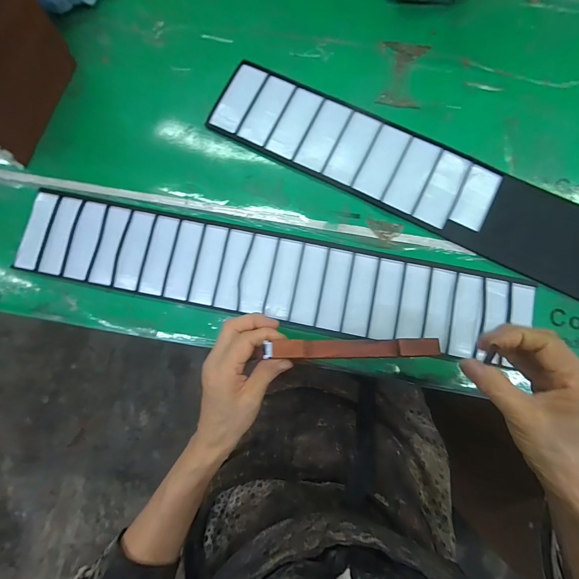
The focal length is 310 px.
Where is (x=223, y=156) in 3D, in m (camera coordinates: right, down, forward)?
(-0.077, -0.157, 0.364)

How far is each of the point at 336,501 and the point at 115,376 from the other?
89.4 cm

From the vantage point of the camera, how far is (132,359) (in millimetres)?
985

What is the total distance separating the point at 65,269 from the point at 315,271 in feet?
0.911

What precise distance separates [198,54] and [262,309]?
1.076ft

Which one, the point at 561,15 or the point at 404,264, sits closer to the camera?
the point at 404,264

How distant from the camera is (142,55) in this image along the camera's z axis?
38.6 centimetres

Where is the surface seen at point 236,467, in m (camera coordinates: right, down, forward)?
(-0.063, 0.214, 0.366)

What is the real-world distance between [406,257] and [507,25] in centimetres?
32.2

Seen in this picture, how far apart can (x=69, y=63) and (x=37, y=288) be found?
0.906ft

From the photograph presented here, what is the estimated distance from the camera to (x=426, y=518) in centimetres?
35.1

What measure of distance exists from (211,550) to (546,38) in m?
0.717

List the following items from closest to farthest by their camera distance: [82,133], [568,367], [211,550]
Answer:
[568,367], [211,550], [82,133]

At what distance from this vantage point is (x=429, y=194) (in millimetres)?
346

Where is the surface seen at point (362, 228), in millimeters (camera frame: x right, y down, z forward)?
(82, -68, 344)

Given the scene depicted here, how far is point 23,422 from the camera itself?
101.9 centimetres

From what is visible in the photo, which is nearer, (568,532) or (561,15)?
(568,532)

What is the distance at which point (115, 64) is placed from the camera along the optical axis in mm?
384

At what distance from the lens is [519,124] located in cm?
36.4

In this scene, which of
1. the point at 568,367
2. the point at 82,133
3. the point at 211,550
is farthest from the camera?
the point at 82,133

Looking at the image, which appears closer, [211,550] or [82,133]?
[211,550]

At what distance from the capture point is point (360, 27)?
397mm

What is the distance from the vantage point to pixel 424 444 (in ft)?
1.304
